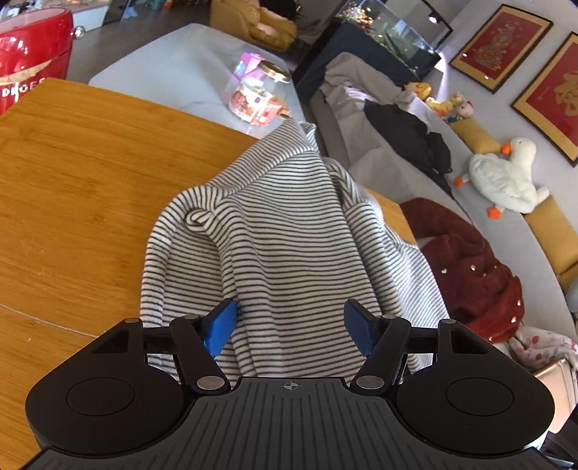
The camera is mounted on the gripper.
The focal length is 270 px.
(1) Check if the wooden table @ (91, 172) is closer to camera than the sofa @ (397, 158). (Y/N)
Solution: Y
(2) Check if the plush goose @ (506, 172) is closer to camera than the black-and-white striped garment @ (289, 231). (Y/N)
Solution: N
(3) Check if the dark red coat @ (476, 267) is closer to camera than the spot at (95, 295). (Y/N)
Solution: N
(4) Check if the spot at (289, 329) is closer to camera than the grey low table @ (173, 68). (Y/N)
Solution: Y
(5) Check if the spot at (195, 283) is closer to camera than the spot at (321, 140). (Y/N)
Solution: Y
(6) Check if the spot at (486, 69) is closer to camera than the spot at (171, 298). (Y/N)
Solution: N
